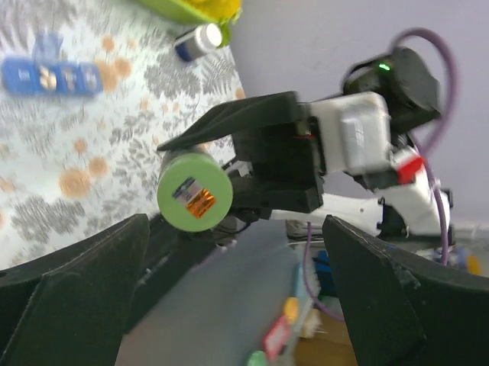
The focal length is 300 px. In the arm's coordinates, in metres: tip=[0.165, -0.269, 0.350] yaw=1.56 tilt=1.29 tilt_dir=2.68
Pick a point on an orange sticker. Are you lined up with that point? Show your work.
Orange sticker: at (197, 197)
Spot straight below the gripper: left of the picture
Gap right in the picture ≈ 0.024 m
Gap up in the picture ≈ 0.017 m
Picture right, in the arm's axes = (cos(yaw), sin(yaw)) = (cos(1.56), sin(1.56)) = (0.011, 1.000)
Picture up, in the arm's axes = (-sin(yaw), cos(yaw)) = (-1.000, 0.011)
Move = gap right × picture right + gap up × picture up = 0.024 × (0.011, 1.000) + 0.017 × (-1.000, 0.011) = (-0.017, 0.024) m
Goal = tip + move = (0.165, -0.269) + (-0.017, 0.024) = (0.148, -0.245) m
Length of the move = √((-0.017)² + 0.024²) = 0.029 m
Lined up (within 0.02 m)? 0.029 ≥ 0.02, so no
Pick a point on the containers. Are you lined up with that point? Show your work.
Containers: at (50, 76)
Spot straight below the gripper: left of the picture
Gap right in the picture ≈ 0.032 m
Gap up in the picture ≈ 0.190 m
Picture right, in the arm's axes = (cos(yaw), sin(yaw)) = (cos(1.56), sin(1.56)) = (0.011, 1.000)
Picture up, in the arm's axes = (-sin(yaw), cos(yaw)) = (-1.000, 0.011)
Move = gap right × picture right + gap up × picture up = 0.032 × (0.011, 1.000) + 0.190 × (-1.000, 0.011) = (-0.190, 0.034) m
Goal = tip + move = (0.165, -0.269) + (-0.190, 0.034) = (-0.025, -0.235) m
Length of the move = √((-0.190)² + 0.034²) = 0.193 m
Lined up (within 0.02 m)? 0.193 ≥ 0.02, so no
